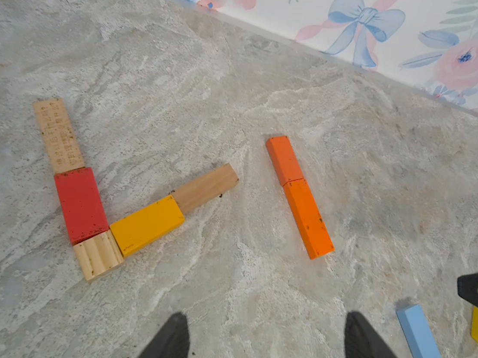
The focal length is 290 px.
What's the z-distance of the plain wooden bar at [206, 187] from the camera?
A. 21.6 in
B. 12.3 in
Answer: B
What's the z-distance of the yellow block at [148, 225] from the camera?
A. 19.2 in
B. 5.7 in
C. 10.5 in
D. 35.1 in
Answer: C
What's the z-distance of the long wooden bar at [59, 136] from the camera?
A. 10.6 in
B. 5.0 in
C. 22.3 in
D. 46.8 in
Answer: A
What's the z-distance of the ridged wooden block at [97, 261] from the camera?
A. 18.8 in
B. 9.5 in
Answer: B
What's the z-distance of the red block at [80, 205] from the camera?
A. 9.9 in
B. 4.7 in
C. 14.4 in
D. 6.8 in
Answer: A
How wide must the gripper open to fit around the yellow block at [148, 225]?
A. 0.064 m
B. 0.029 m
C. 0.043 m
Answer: B
